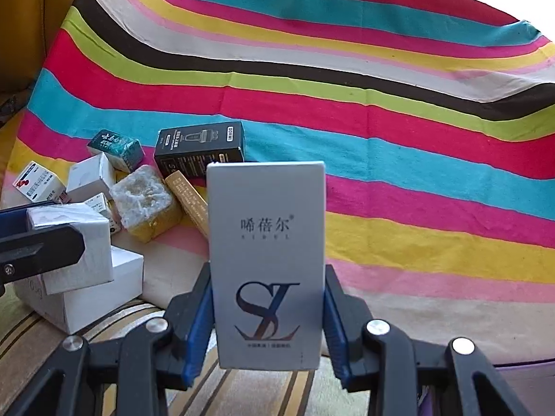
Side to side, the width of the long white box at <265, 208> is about 0.039 meters.
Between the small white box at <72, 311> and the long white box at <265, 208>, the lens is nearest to the long white box.
